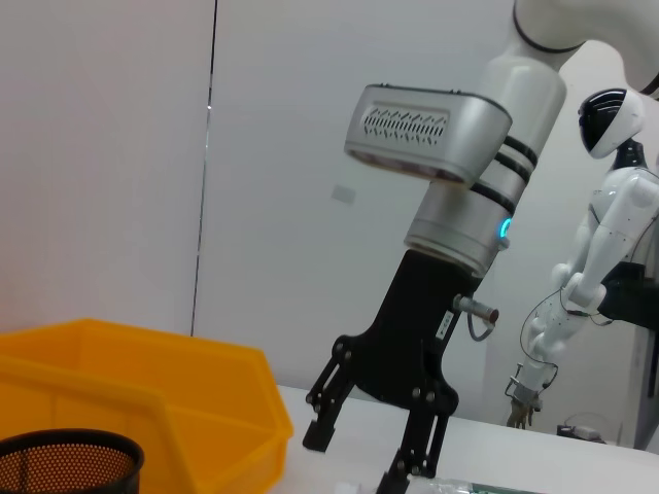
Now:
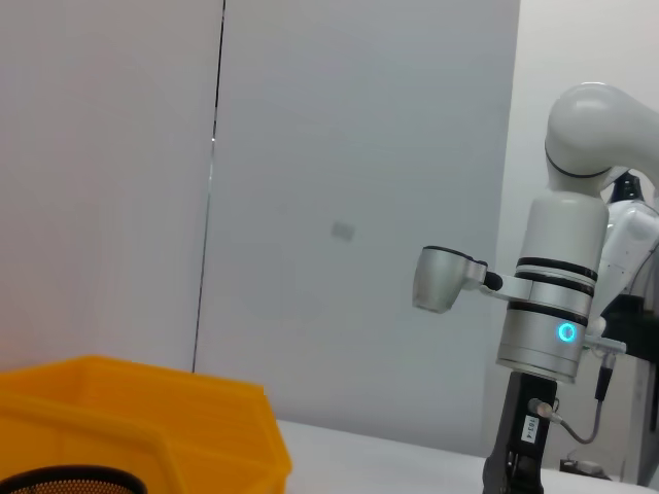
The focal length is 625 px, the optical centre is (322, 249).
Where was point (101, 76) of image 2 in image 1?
[91, 30]
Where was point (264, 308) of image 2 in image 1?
[263, 273]
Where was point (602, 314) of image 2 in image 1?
[603, 280]
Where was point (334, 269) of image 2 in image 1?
[334, 233]
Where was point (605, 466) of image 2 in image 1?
[603, 432]
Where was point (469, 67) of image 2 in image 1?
[474, 23]
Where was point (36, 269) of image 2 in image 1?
[28, 231]
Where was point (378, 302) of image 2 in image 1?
[379, 267]
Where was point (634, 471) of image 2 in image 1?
[631, 436]
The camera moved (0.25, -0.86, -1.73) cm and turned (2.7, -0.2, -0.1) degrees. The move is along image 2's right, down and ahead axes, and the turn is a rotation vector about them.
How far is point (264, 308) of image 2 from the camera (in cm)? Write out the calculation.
Same point in image 1: (263, 273)
Lens distortion: small
With the camera's turn undone = (263, 273) rotated by (-2.7, 0.2, 0.1) degrees = (265, 302)
Parallax in y = 302 - 308 = -6 px, too small to triangulate
Depth ≈ 88.5 cm
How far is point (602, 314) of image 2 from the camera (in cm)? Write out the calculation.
Same point in image 1: (603, 280)
Lens distortion: small
With the camera's turn undone = (603, 280) rotated by (-2.7, 0.2, 0.1) degrees = (607, 310)
Parallax in x = 607 - 602 = 5 px, too small to triangulate
Depth ≈ 185.3 cm
